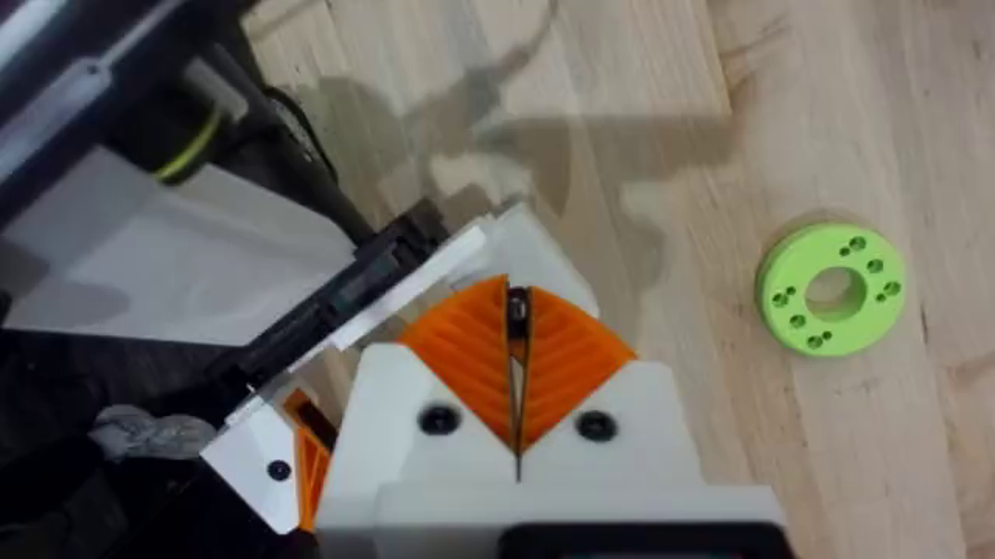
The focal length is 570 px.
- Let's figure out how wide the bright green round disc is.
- Just about 91mm.
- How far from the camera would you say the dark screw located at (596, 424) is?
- I'd estimate 136mm.
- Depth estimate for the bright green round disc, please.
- It's roughly 372mm from the lens.
